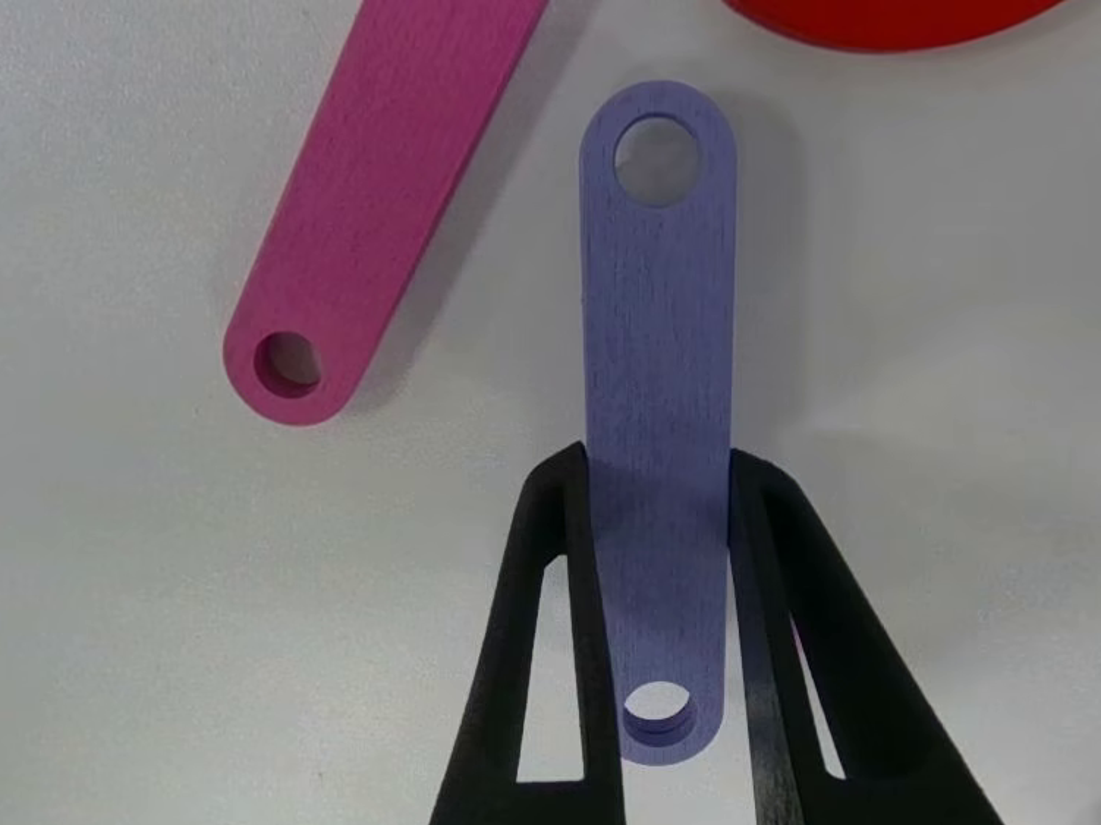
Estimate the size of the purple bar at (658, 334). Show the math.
Physical span ~ 8.7 cm
Endpoints: (658, 81), (658, 765)
Apparent span = 765 - 81 = 684 px
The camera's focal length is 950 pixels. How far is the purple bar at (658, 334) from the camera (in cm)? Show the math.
Distance = focal length * physical span / apparent span = 950 * 8.7 / 684 = 12.1 cm
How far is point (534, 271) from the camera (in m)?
0.12
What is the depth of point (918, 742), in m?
0.08
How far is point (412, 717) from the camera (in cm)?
15.3
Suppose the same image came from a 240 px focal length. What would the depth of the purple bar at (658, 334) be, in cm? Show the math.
Distance = focal length * physical span / apparent span = 240 * 8.7 / 684 = 3.1 cm
